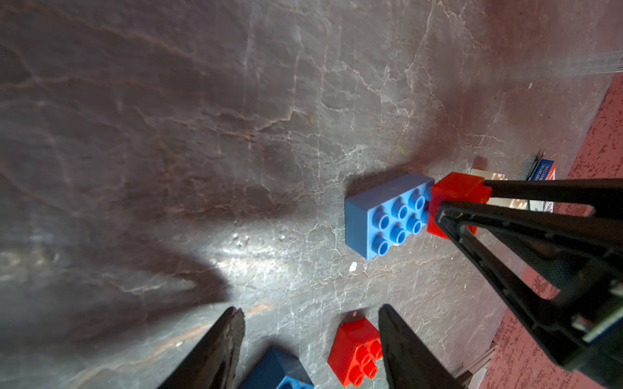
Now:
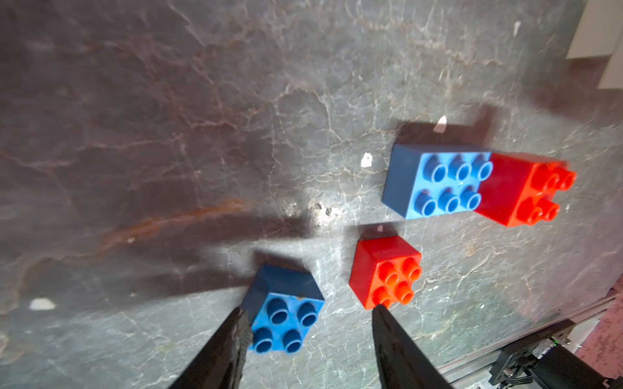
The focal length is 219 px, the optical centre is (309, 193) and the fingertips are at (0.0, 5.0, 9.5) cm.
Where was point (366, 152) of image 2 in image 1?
[353, 261]
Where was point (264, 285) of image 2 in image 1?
[277, 371]
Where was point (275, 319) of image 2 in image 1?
out of view
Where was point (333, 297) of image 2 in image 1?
[314, 375]
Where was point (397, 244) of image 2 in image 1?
[365, 325]
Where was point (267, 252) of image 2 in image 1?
[276, 341]
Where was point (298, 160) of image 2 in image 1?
[312, 270]
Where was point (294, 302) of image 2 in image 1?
[298, 385]
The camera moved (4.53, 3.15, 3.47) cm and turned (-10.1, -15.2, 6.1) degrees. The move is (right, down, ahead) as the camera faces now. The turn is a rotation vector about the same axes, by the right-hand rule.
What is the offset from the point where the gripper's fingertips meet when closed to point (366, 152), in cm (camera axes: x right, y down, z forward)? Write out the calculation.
Same point in image 1: (353, 261)
Lens distortion: small, but non-square pixels can throw off triangulation
Depth ~ 10.9 cm
Right of the camera = (x - centre x) * depth / focal length = (366 - 309) * 10.9 / 219 = 2.8 cm
Down from the camera = (y - centre y) * depth / focal length = (152 - 193) * 10.9 / 219 = -2.0 cm
Offset = (right, down, depth) - fingertips = (2.8, -2.0, 10.9) - (0.0, 5.0, 9.5) = (2.8, -7.0, 1.4) cm
Would the fingertips close on that exact spot? no
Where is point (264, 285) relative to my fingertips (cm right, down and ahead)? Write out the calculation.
Same point in image 1: (277, 371)
Lens distortion: small
Without the rotation = (277, 371) rotated by (10.1, 15.2, -6.1) degrees = (351, 315)
Disparity in x = 351 - 264 = 87 px
Pixels from centre = 351 - 309 = 42 px
Depth = (focal length * move right - pixels from centre * move ahead) / disparity = (219 * 4.53 - 42 * 3.47) / 87 = (992.07 - 145.74) / 87 = 846.33 / 87 = 9.7 cm
Right of the camera ~ -2.0 cm
Down from the camera ~ 3.8 cm
Offset = (right, down, depth) - fingertips = (-2.0, 3.8, 9.7) - (0.0, 5.0, 9.5) = (-2.0, -1.2, 0.2) cm
Would the fingertips close on that exact spot? maybe
